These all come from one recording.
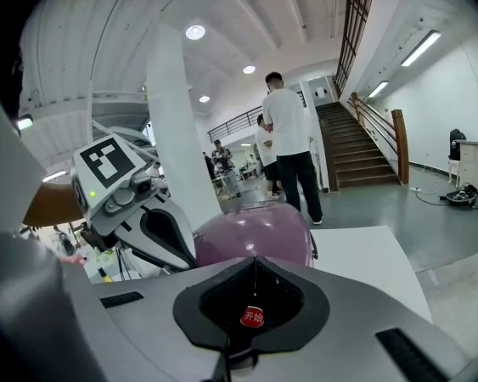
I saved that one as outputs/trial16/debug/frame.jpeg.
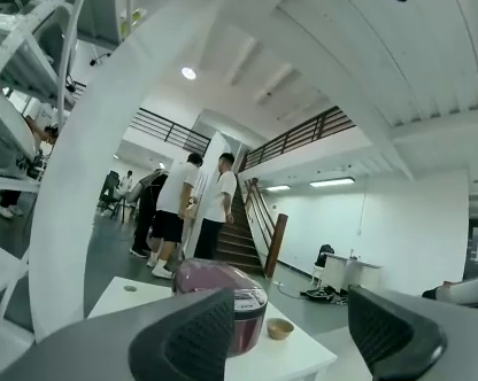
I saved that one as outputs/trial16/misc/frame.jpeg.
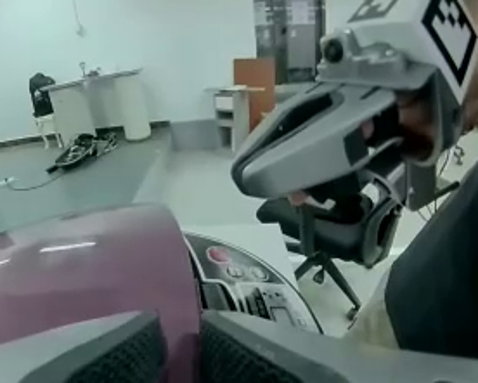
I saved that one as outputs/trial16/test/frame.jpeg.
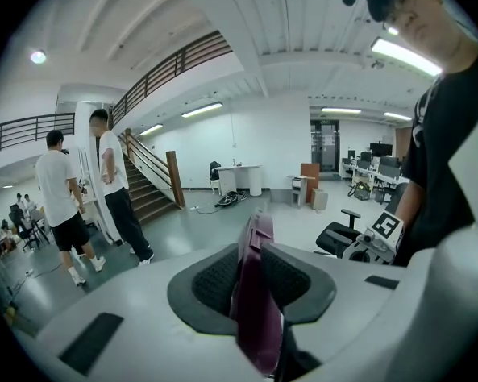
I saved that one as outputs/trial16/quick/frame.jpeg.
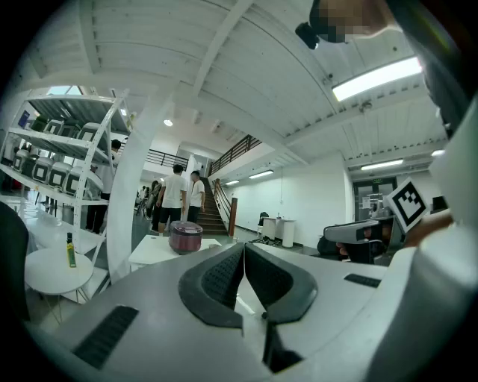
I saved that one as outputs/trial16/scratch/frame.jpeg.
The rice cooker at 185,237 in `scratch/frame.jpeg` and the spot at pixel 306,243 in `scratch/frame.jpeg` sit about 3.10 m from each other.
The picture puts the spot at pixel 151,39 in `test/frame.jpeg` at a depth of 2.47 m.
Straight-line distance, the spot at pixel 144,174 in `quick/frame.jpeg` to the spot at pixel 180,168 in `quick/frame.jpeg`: 1.19 m.
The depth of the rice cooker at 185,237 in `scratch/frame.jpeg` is 0.71 m.
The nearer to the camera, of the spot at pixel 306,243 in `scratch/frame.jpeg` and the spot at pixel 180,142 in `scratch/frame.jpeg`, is the spot at pixel 306,243 in `scratch/frame.jpeg`.
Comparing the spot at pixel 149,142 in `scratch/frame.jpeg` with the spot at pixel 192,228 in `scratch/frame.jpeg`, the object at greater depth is the spot at pixel 149,142 in `scratch/frame.jpeg`.
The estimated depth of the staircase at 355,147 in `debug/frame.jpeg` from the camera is 2.22 m.
